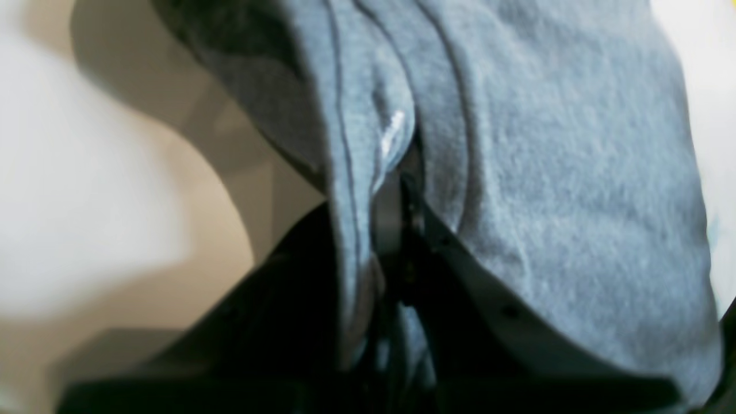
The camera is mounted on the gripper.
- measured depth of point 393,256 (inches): 4
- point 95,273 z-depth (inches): 4
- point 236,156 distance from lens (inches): 4
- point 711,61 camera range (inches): 8
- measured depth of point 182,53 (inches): 4
